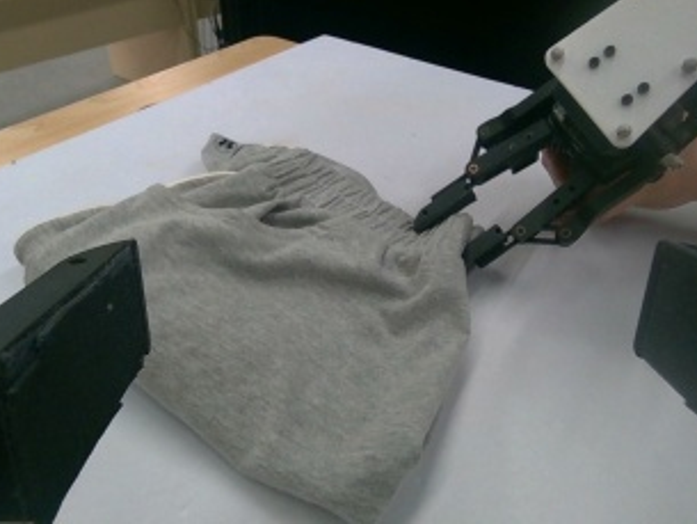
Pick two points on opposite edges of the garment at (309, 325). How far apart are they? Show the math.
Actual span: about 21.5 cm
Endpoints: (66, 215), (451, 389)
Span in the image = sqrt((451 - 66)^2 + (389 - 215)^2) = 422 px
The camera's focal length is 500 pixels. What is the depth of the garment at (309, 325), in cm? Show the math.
Depth = focal length * actual span / span in the image = 500 * 21.5 / 422 = 25.5 cm
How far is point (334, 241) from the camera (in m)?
0.262
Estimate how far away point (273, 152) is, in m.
0.336
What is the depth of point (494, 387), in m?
0.239
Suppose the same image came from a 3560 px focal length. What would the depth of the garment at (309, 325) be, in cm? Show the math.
Depth = focal length * actual span / span in the image = 3560 * 21.5 / 422 = 181.4 cm
